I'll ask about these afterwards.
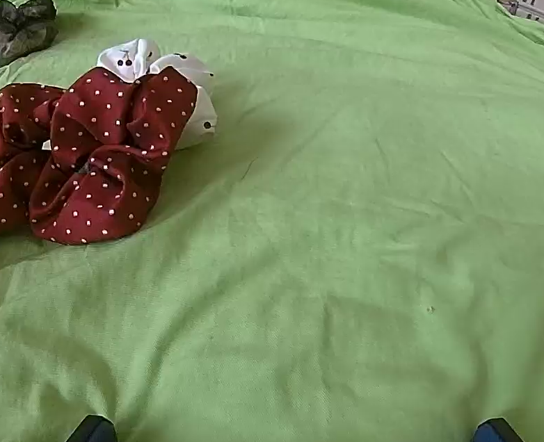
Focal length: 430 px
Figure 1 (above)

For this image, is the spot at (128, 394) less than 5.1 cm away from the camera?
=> no
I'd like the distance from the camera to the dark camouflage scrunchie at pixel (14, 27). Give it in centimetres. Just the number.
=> 33.6
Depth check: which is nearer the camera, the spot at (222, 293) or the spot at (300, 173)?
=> spot at (222, 293)
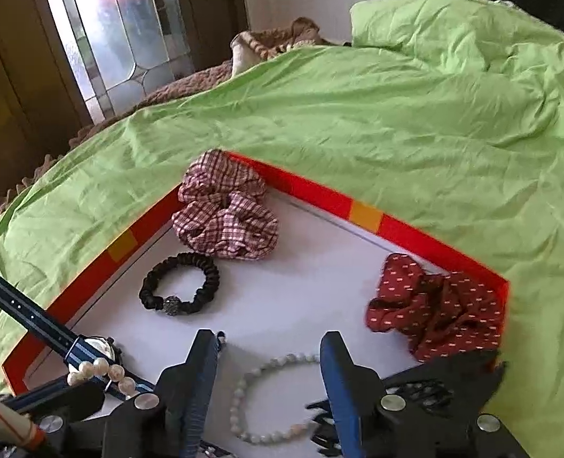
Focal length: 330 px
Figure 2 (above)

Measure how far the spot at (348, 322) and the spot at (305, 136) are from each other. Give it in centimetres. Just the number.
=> 23.7
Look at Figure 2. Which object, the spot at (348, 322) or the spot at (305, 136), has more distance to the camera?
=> spot at (305, 136)
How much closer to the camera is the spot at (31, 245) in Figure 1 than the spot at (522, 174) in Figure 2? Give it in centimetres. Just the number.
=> 16.4
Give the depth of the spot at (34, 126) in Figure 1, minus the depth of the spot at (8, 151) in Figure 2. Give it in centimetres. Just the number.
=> -44.0
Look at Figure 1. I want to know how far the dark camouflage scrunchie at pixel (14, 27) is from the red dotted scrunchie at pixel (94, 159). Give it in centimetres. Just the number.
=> 31.7
